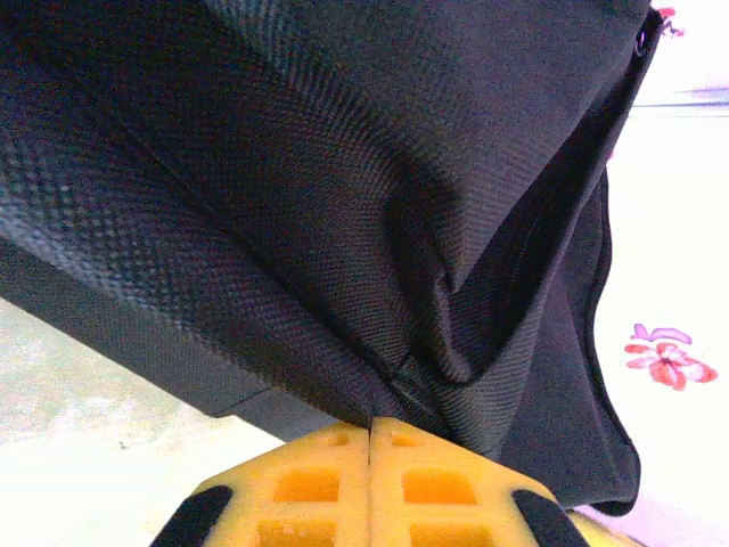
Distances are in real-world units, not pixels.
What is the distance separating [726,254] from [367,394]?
71.1cm

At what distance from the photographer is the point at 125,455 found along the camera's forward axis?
0.162 metres

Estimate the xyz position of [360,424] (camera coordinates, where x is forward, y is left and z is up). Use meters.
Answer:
(0.085, 0.001, -0.029)

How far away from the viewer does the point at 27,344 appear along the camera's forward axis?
5.16 inches

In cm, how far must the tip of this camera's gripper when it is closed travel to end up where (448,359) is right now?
2.1

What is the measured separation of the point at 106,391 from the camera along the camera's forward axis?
0.498ft

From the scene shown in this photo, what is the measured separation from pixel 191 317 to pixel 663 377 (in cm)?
72.9

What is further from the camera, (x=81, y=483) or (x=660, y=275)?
(x=660, y=275)

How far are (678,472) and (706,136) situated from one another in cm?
47.0

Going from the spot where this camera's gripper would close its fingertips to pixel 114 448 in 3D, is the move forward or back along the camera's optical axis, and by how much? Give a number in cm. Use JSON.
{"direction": "forward", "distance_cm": 6.3}

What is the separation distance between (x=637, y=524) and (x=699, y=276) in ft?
1.178

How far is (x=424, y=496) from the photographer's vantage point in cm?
7.1

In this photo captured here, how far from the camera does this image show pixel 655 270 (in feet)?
2.123

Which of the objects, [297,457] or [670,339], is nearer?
[297,457]

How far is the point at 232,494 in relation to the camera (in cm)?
6.3

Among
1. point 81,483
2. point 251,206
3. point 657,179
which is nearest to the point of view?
point 251,206

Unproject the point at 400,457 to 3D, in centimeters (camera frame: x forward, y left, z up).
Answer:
(7.3, -0.6, -3.0)

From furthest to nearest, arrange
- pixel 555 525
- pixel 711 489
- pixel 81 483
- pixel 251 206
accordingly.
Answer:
pixel 711 489 → pixel 81 483 → pixel 251 206 → pixel 555 525

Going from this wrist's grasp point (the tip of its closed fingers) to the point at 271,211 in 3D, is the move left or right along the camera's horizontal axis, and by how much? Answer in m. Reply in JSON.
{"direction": "left", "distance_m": 0.019}

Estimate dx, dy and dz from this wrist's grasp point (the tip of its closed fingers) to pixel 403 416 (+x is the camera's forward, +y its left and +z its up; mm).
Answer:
(3, -8, -2)

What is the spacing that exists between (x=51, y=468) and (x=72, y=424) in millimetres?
15

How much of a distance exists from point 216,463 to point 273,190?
155 millimetres

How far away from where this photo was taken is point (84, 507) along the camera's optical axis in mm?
154

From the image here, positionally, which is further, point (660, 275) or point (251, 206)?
point (660, 275)

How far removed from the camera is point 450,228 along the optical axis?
0.091 m

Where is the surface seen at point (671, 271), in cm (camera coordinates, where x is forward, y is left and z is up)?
(63.6, -44.0, 0.2)

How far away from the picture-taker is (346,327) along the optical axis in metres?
0.093
